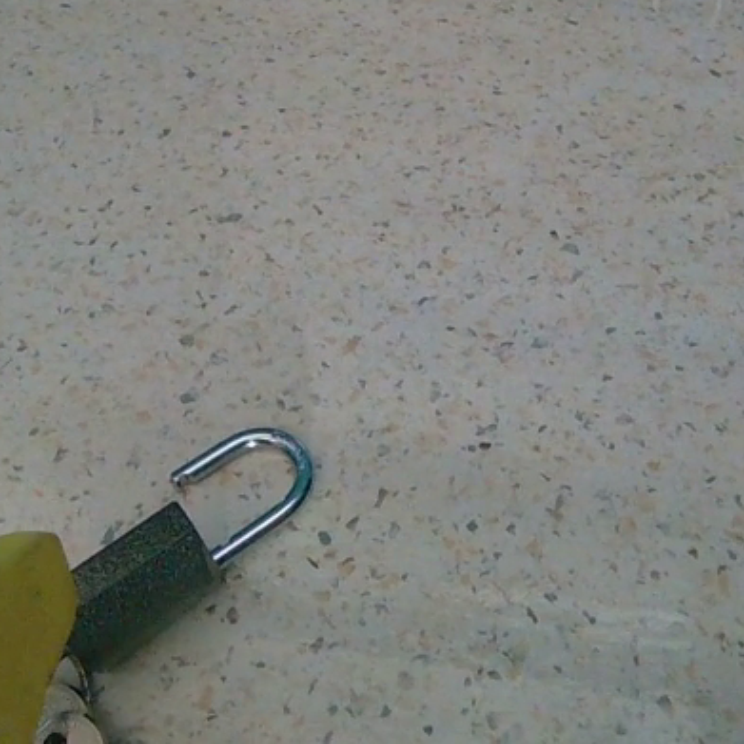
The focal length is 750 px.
How far forward is the padlock located at [160, 567], measured from the fingertips along where the gripper points, in mm? Answer in a sentence.
The forward distance from the fingertips along the approach axis to the padlock located at [160, 567] is 37 mm.

Checking alignment with the padlock located at [160, 567]: does the arm go left or right? Answer in a sentence.
The side of the gripper that the padlock located at [160, 567] is on is the left.

